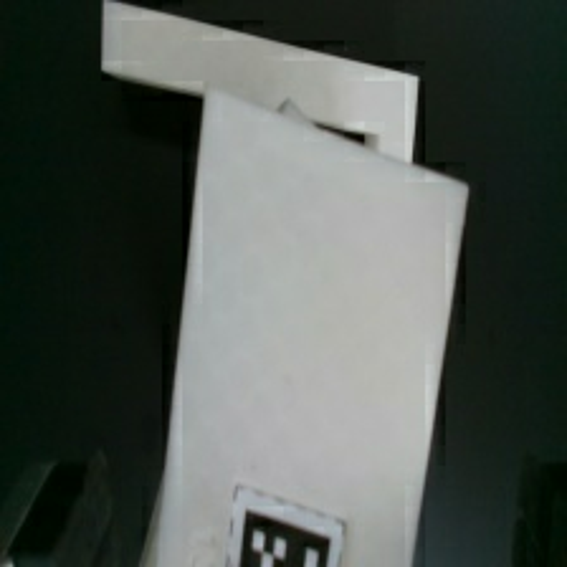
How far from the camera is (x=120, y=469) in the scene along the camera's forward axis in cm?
26.2

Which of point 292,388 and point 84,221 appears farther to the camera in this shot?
point 84,221

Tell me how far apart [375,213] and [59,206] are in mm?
222

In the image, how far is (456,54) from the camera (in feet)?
0.830

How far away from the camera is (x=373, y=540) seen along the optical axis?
9.1cm

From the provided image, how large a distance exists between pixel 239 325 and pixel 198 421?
1.5cm

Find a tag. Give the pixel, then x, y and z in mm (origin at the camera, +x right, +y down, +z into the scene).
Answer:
(284,532), at (-1, 32, 90)

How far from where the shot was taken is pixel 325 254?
0.086 meters

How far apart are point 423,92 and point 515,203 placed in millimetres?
76

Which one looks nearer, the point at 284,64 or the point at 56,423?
the point at 284,64

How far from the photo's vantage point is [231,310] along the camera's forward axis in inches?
3.37

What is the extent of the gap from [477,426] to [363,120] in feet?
0.502

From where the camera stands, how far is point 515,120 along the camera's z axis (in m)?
0.260

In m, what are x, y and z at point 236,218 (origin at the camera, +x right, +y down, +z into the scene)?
(-0.011, -0.007, 0.084)

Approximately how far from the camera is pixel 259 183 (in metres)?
0.084

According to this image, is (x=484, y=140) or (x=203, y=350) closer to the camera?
(x=203, y=350)

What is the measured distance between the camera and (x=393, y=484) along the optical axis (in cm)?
9.0

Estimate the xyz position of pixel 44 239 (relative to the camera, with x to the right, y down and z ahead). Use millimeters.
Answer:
(-148, -14, 243)
